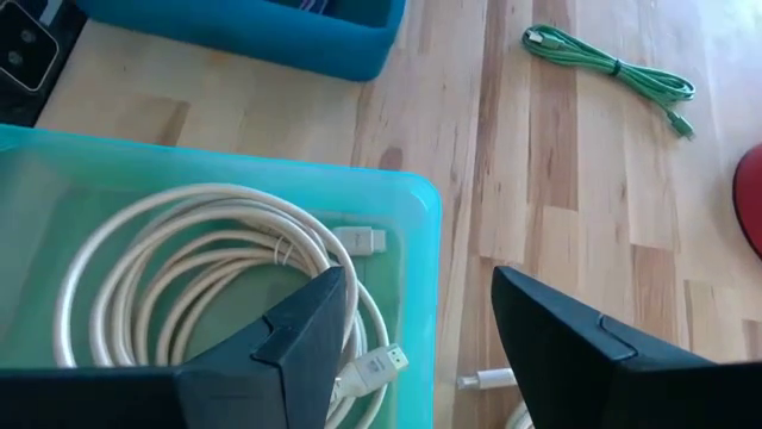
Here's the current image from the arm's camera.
**Question:** If the camera pans left, will the translucent teal plastic bin at (73,176) drift toward the middle of the frame?
[A] no
[B] yes
**Answer:** B

**Question:** If this photo were printed on thin paper, held up to a light and viewed from the back, on which side would the translucent teal plastic bin at (73,176) be: right or left?
[A] left
[B] right
**Answer:** B

